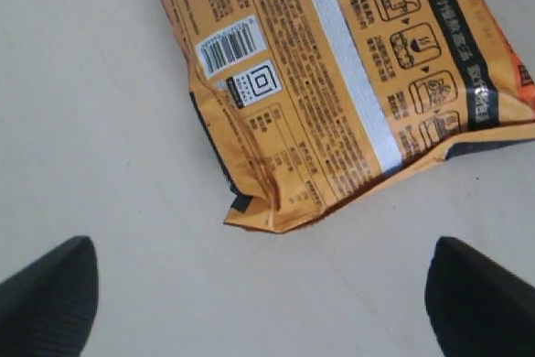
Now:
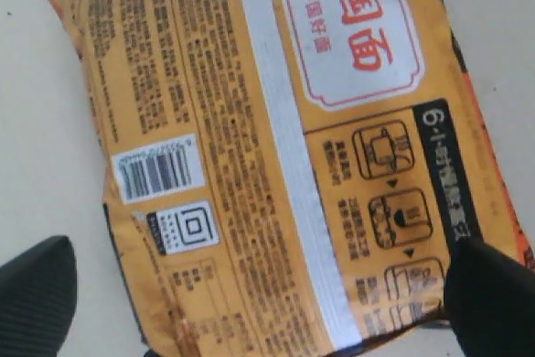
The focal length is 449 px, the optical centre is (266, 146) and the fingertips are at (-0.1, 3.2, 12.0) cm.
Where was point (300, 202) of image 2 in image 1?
[338, 46]
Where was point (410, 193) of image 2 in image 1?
[420, 27]
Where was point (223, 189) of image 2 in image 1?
[280, 48]
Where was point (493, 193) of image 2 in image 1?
[484, 22]
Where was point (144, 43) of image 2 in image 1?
out of view
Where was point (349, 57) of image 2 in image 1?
out of view
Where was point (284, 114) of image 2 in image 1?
out of view
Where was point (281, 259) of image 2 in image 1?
[329, 92]
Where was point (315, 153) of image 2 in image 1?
[346, 8]
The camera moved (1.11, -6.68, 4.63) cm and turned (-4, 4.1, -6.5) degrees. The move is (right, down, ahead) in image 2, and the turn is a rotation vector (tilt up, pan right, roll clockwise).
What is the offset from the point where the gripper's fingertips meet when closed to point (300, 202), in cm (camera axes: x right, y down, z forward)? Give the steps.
In image 1: (338, 46)
Lens distortion: small
Without the rotation = (338, 46) rotated by (4, -4.1, 6.5) degrees = (319, 21)
Disparity in y = 21 - 202 = -181 px
Pixels from centre = 21 - 146 = -125 px
Depth = (focal length * move down - pixels from centre * move ahead) / disparity = (449 * (-6.68) - (-125) * 4.63) / (-181) = (-2999.32 - (-578.75)) / (-181) = -2420.57 / (-181) = 13.4 cm
Right of the camera = (x - centre x) * depth / focal length = (300 - 266) * 13.4 / 449 = 1.0 cm
Down from the camera = (y - centre y) * depth / focal length = (202 - 146) * 13.4 / 449 = 1.7 cm
From the fingertips = (right, down, depth) - fingertips = (1.0, 1.7, 13.4) - (-0.1, 3.2, 12.0) = (1.1, -1.5, 1.4) cm
If I closed now, would that point be between the fingertips? no
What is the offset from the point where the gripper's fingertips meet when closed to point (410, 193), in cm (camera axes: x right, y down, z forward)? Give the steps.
In image 1: (420, 27)
Lens distortion: small
Without the rotation = (420, 27) rotated by (4, -4.1, 6.5) degrees = (402, 12)
Disparity in y = 12 - 193 = -181 px
Pixels from centre = 12 - 146 = -134 px
Depth = (focal length * move down - pixels from centre * move ahead) / disparity = (449 * (-6.68) - (-134) * 4.63) / (-181) = (-2999.32 - (-620.42)) / (-181) = -2378.9 / (-181) = 13.1 cm
Right of the camera = (x - centre x) * depth / focal length = (410 - 266) * 13.1 / 449 = 4.2 cm
Down from the camera = (y - centre y) * depth / focal length = (193 - 146) * 13.1 / 449 = 1.4 cm
From the fingertips = (right, down, depth) - fingertips = (4.2, 1.4, 13.1) - (-0.1, 3.2, 12.0) = (4.3, -1.8, 1.1) cm
If I closed now, would that point be between the fingertips? no
